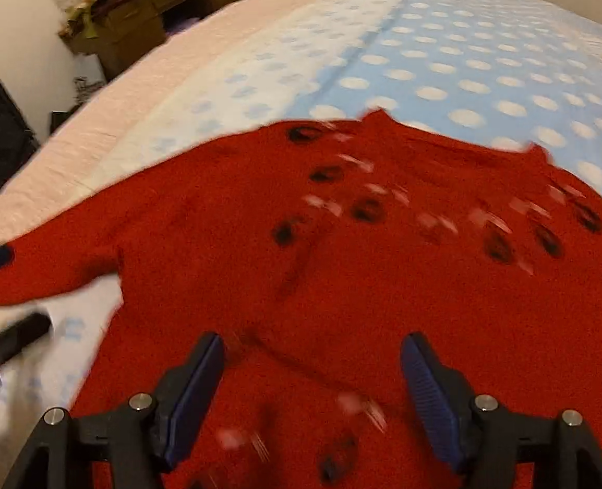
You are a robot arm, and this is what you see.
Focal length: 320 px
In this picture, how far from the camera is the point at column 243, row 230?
Around 22.2 centimeters.
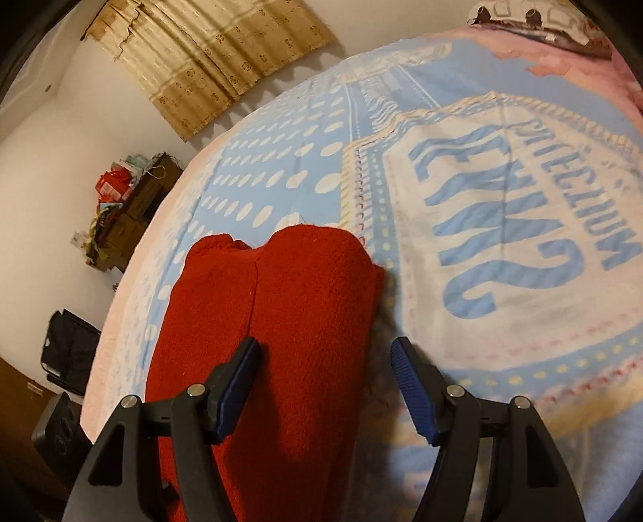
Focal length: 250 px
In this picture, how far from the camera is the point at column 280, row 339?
Around 12.8 centimeters.
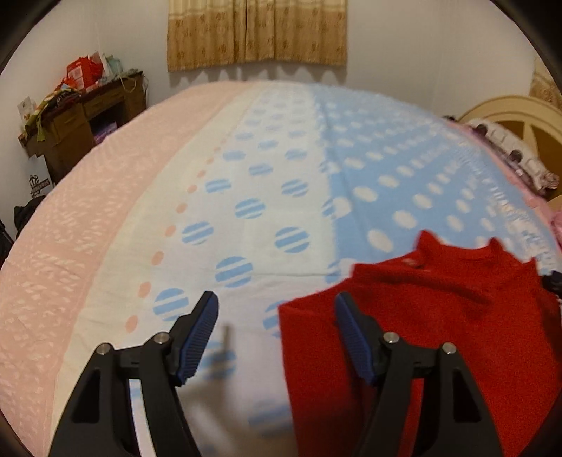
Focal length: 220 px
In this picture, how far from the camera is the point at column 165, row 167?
Around 26.0 centimeters.
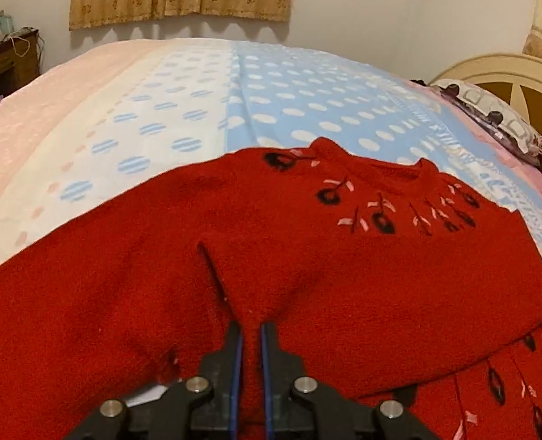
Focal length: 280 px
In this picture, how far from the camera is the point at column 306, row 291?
Around 14.5 centimeters.
